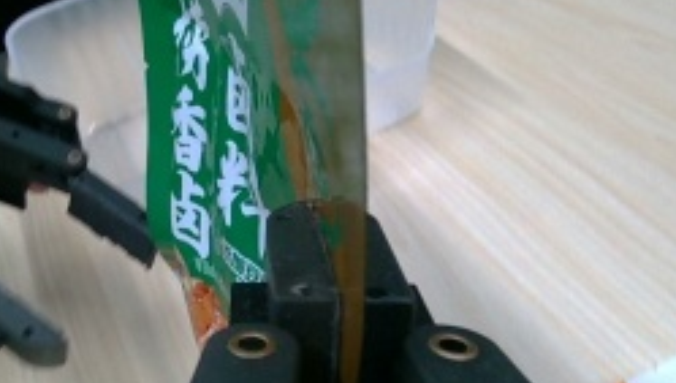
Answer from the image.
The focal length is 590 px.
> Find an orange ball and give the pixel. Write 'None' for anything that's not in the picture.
None
> From the camera, how far is the surface at [69, 316] (inches)? Digits only.
11.9
> Give an estimate of the distance between the surface at [403, 221] and the surface at [487, 378]. Measure in inches. Digits only.
10.5
> In this picture, how far from the camera is the container @ [389, 14] (inches)? Digits only. Write 'None' for anything that's not in the picture.
15.5
